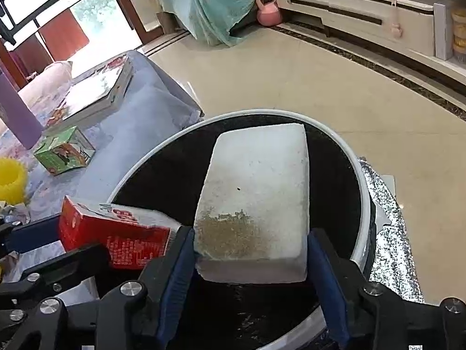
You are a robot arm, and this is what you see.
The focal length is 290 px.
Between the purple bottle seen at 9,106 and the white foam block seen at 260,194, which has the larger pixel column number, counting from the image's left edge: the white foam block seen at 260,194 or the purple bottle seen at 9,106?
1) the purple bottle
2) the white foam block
2) the white foam block
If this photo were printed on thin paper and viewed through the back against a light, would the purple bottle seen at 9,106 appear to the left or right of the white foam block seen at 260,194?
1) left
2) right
2) right
